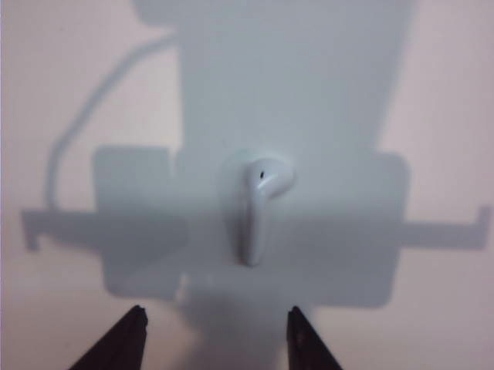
With the gripper as reference, the white earbud sits to the right.
